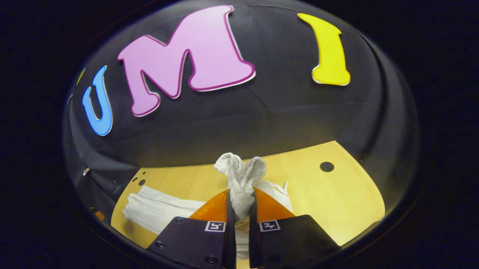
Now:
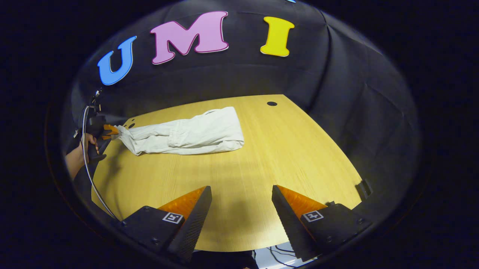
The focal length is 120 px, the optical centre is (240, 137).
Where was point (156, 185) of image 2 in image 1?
out of view
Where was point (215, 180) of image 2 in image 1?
out of view
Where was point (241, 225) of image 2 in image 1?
out of view
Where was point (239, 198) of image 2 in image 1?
out of view
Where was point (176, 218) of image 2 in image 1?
on the gripper
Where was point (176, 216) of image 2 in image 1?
on the gripper
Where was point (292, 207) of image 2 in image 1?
on the gripper
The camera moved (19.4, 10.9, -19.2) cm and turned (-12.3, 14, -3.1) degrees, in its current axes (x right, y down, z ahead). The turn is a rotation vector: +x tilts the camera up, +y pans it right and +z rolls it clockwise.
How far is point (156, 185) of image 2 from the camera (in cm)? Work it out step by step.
Same point in image 1: out of view, so can't triangulate
Depth by eye: about 26.7 cm
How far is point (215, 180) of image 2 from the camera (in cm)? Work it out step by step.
Same point in image 1: out of view, so can't triangulate
Depth by eye: about 29.1 cm
